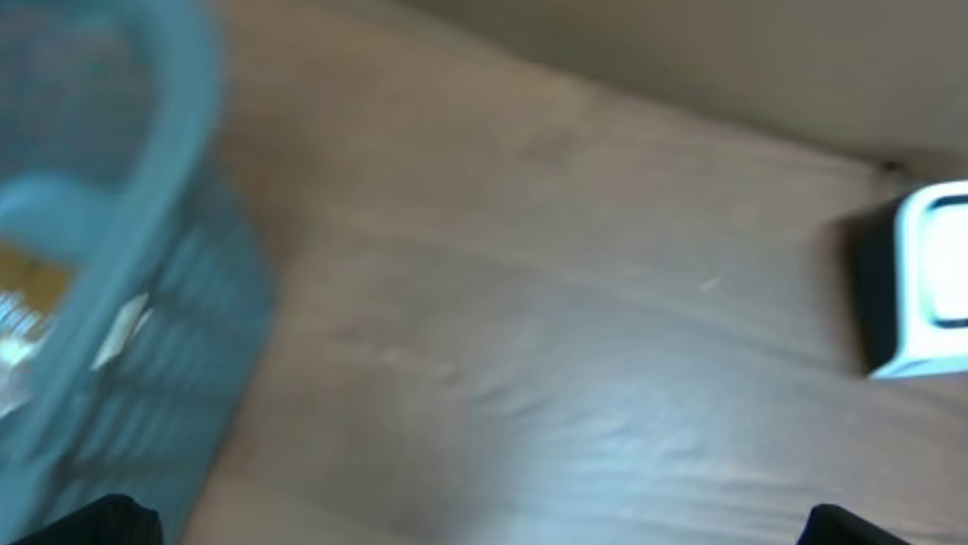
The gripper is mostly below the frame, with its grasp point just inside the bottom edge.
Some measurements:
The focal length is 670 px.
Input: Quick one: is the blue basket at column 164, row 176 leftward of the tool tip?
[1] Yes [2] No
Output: 1
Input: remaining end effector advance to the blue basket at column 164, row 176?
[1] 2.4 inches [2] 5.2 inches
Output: 2
